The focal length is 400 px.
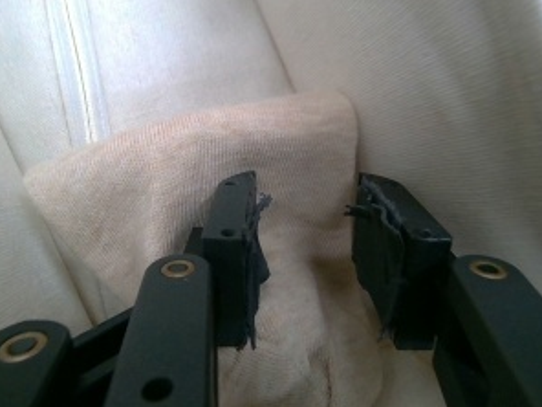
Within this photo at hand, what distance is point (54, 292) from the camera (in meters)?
0.10

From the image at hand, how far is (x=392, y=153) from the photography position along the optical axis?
0.293 feet

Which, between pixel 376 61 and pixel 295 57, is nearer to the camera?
pixel 376 61

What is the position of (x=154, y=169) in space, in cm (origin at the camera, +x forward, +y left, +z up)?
(10.4, 3.0, 0.9)

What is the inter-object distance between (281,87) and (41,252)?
9.4 cm

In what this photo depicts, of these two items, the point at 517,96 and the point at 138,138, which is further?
the point at 138,138

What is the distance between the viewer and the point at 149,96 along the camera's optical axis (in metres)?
0.13

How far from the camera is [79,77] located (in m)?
0.13

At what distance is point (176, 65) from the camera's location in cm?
13.4

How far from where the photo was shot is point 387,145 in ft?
0.30

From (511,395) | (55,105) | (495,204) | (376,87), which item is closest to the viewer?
(511,395)

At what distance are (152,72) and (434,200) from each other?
99 mm

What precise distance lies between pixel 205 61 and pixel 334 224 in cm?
7.4

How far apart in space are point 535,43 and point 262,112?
0.07 m

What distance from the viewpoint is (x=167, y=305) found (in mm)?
62

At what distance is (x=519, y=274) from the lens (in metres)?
0.07

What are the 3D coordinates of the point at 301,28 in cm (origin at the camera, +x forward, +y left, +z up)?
(12.0, -0.9, 5.3)

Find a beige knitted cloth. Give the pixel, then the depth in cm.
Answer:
(154,193), 10.4 cm
